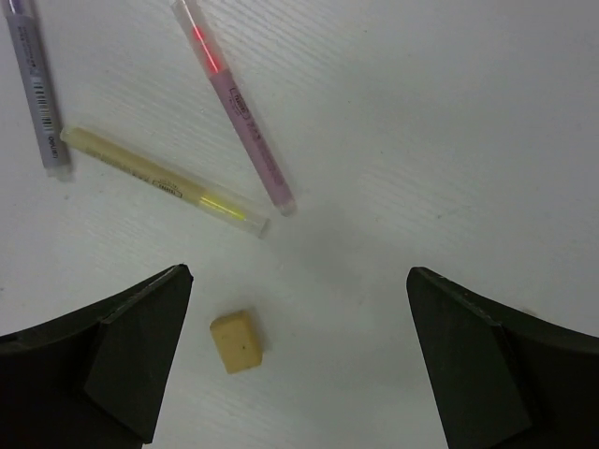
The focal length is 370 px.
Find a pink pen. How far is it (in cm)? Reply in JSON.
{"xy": [200, 30], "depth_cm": 18.9}
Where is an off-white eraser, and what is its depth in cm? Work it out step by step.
Position in the image: (234, 332)
Opposite edges: (227, 315), (247, 368)
Size in the image = sqrt((247 - 227)^2 + (368 - 315)^2) = 57 px
True size: about 3.5 cm
Distance from the camera = focal length * true size / size in the image = 370 * 3.5 / 57 = 22.7 cm
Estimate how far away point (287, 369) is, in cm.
23.3
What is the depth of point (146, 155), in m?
0.203
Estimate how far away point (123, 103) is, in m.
0.197
